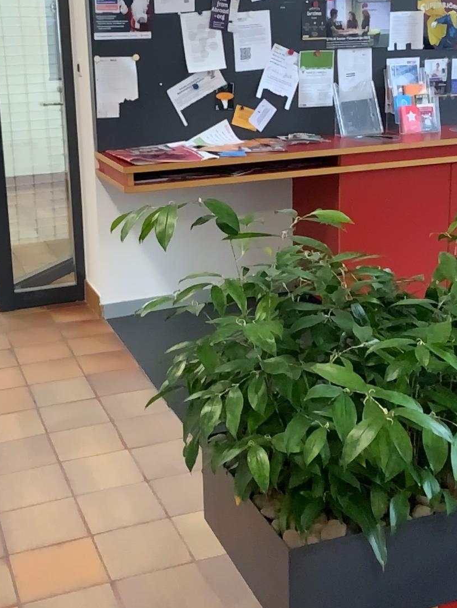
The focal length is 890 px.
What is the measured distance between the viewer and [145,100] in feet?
14.5

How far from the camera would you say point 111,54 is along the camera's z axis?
169 inches

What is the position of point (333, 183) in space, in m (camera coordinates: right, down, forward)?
(0.54, -0.62, 4.52)

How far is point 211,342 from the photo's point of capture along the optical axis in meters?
1.91

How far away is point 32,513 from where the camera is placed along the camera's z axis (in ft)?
9.47

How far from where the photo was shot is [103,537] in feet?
9.03

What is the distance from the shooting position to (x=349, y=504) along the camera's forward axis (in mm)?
1770

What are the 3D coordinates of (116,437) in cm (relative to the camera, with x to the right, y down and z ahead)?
(-42, 49, 336)

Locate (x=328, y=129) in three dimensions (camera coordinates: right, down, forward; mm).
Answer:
(542, -940, 4735)

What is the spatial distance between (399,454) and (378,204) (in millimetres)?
3142

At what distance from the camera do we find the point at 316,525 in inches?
70.3

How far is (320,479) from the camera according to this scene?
1.74 m

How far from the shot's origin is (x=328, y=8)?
462cm

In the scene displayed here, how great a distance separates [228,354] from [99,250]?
2.81 meters
